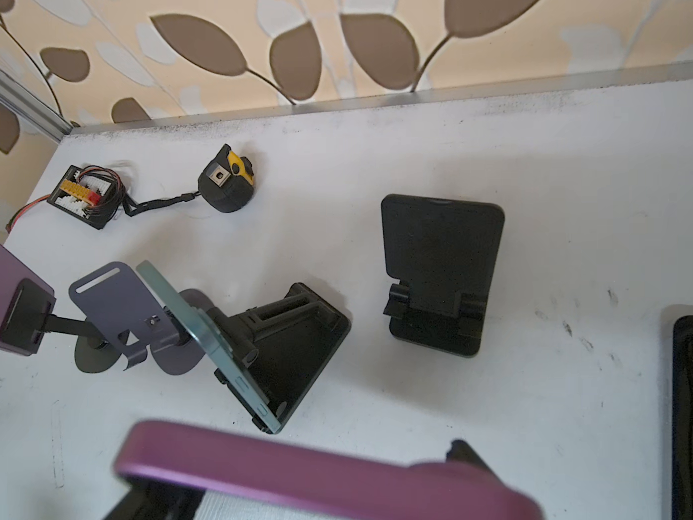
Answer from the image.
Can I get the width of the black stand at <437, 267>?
0.067 meters.
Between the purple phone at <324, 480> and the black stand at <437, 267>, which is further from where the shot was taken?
The black stand.
